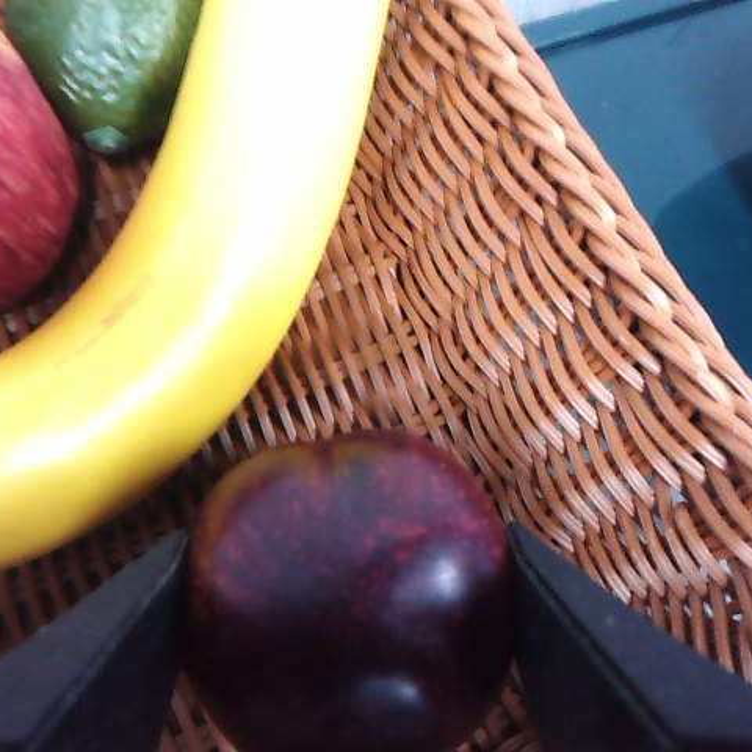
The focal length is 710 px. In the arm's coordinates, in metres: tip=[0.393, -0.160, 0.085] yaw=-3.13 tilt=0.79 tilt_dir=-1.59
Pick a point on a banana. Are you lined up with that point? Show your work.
Banana: at (121, 329)
Spot straight below the gripper: (355, 547)
Gap right in the image ≈ -0.045 m
Gap up in the image ≈ 0.041 m
Image right, in the arm's axes = (cos(yaw), sin(yaw)) = (cos(-3.13), sin(-3.13)) = (-1.000, -0.012)
Image up, in the arm's axes = (-sin(yaw), cos(yaw)) = (0.012, -1.000)
Move = gap right * image right + gap up * image up = -0.045 * (-1.000, -0.012) + 0.041 * (0.012, -1.000) = (0.045, -0.040) m
Goal = tip + move = (0.393, -0.160) + (0.045, -0.040) = (0.438, -0.200) m
Distance to move = sqrt(0.045^2 + (-0.040)^2) = 0.060 m
Lined up (within 0.02 m)? 0.060 >= 0.02, so no
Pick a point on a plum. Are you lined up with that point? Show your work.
Plum: at (350, 596)
Spot straight below the gripper: (355, 547)
Gap right in the image ≈ -0.002 m
Gap up in the image ≈ -0.011 m
Image right, in the arm's axes = (cos(yaw), sin(yaw)) = (cos(-3.13), sin(-3.13)) = (-1.000, -0.012)
Image up, in the arm's axes = (-sin(yaw), cos(yaw)) = (0.012, -1.000)
Move = gap right * image right + gap up * image up = -0.002 * (-1.000, -0.012) + (-0.011) * (0.012, -1.000) = (0.002, 0.011) m
Goal = tip + move = (0.393, -0.160) + (0.002, 0.011) = (0.395, -0.149) m
Distance to move = sqrt(0.002^2 + 0.011^2) = 0.011 m
Lined up (within 0.02 m)? 0.011 < 0.02, so yes
